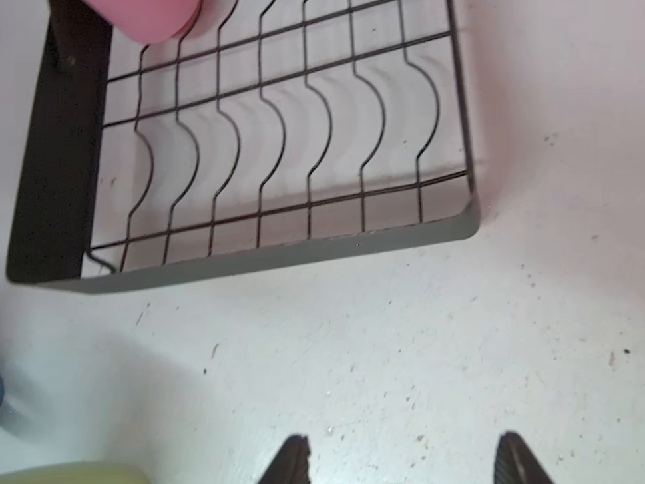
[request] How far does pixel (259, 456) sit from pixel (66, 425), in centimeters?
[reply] About 15.6 centimeters, straight-line.
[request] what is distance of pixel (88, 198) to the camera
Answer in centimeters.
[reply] Maybe 36.0 centimeters.
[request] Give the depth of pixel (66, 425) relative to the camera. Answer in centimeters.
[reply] I'd say 36.4 centimeters.
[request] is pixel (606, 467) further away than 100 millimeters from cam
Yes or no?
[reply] Yes.
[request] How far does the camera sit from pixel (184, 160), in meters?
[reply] Depth: 0.338 meters.
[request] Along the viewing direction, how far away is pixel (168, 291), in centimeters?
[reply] 35.0 centimeters, roughly.
